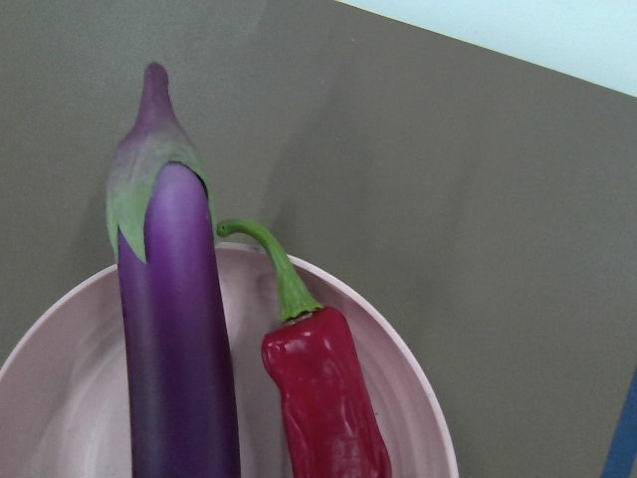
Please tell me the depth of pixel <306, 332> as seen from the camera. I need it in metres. I'd say 0.170 m.
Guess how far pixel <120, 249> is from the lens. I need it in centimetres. 15.9 cm or so.
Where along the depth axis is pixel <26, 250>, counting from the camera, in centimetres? 23.7 cm or so.
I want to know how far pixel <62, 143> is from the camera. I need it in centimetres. Looks like 24.6 cm.
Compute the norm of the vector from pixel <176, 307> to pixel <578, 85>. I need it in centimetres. Straight line: 20.6 cm.
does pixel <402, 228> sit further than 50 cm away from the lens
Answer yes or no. No.
